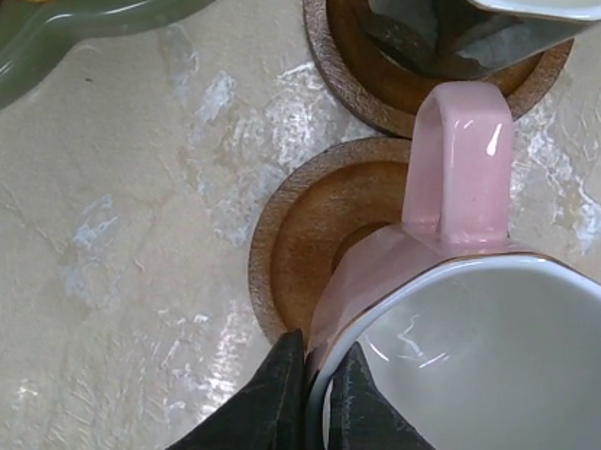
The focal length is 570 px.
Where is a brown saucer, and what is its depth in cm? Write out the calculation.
Pixel: (345, 194)
Edges: (255, 311), (391, 137)
Apparent size = √((391 - 255)² + (311 - 137)²) = 221 px
Actual size ≈ 9.0 cm
Distance from the camera = focal length × actual size / apparent size = 570 × 9.0 / 221 = 23.2 cm
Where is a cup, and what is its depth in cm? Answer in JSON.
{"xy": [519, 365], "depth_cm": 16.0}
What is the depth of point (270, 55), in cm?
22.7
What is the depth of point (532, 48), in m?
0.140
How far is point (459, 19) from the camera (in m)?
0.127
